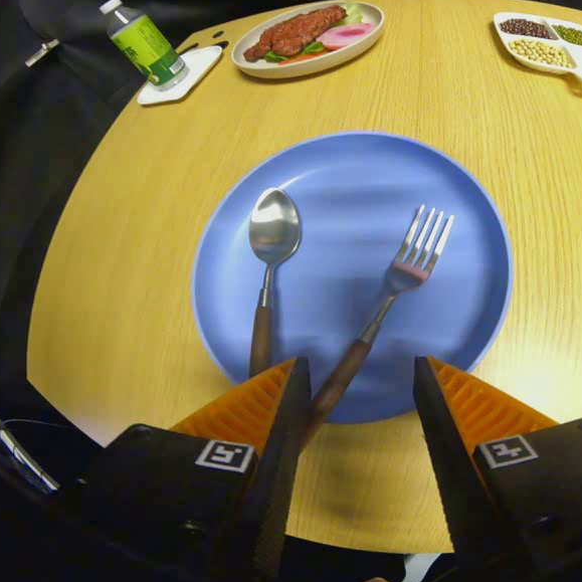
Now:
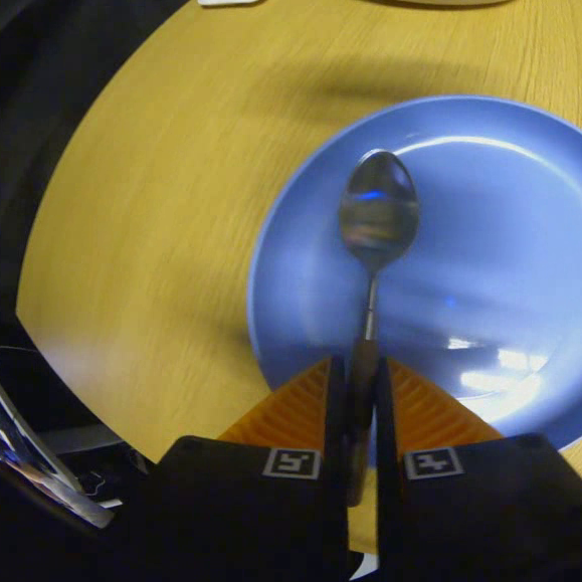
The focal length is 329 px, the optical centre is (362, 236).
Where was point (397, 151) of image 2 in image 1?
[281, 187]
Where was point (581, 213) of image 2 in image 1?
[423, 194]
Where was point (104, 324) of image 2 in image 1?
[103, 366]
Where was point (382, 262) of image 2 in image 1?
[277, 260]
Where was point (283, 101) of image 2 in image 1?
[209, 177]
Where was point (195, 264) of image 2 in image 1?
[165, 301]
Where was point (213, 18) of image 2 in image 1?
[151, 115]
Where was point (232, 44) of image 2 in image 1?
[169, 137]
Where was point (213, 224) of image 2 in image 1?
[174, 269]
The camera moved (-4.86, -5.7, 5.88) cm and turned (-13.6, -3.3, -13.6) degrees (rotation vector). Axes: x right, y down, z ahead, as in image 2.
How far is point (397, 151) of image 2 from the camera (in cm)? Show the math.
In image 1: (281, 187)
Lens distortion: too large to triangulate
Depth by eye ≈ 17.0 cm
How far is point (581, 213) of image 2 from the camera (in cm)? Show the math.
In image 1: (423, 194)
Lens distortion: too large to triangulate
Depth by eye ≈ 14.6 cm
